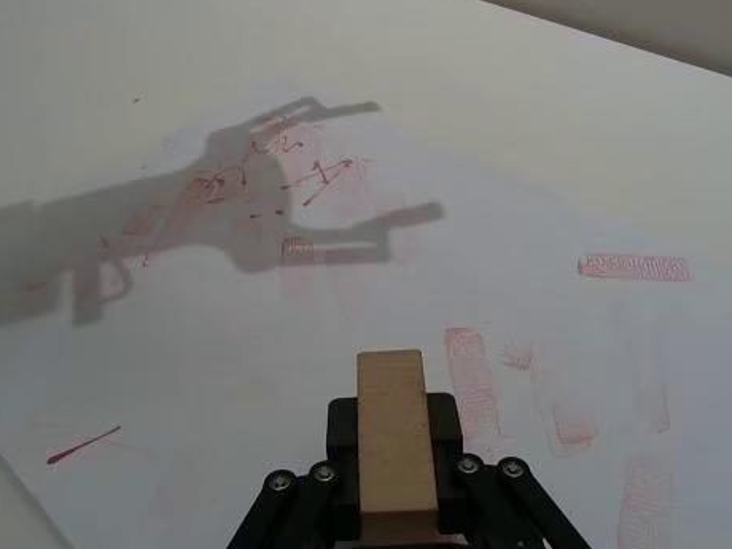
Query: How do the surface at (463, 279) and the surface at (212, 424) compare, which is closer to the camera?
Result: surface at (212, 424)
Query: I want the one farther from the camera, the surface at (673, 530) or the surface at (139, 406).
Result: surface at (139, 406)
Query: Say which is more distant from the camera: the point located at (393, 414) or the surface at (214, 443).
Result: surface at (214, 443)
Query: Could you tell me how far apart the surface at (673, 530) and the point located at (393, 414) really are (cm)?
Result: 8.7
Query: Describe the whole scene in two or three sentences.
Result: A black gripper holds a rectangular wooden block over a white surface. The surface has scattered red strokes and faint reddish rectangular prints. A grey shadow of a robot arm and gripper stretches in from the left.
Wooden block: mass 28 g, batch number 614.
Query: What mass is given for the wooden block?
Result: 28 g
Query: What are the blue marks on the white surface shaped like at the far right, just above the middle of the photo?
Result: The mark there is red, and it's a horizontal bar.
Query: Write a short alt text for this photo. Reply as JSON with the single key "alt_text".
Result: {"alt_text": "A robot gripper holding a wooden block above a pale surface with red marks and a shadow"}
